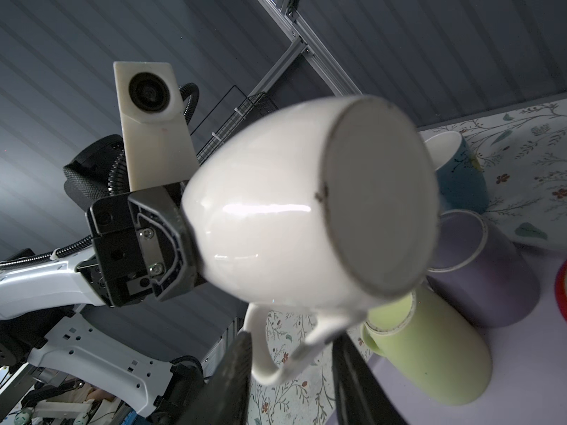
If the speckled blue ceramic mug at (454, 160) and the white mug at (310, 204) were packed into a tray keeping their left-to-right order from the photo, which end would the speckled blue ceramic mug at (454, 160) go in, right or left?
right
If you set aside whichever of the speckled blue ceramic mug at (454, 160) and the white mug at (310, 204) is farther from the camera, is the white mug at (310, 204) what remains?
yes
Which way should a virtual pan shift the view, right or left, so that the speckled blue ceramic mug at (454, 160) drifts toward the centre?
right
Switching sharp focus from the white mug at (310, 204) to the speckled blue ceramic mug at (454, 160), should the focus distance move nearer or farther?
farther
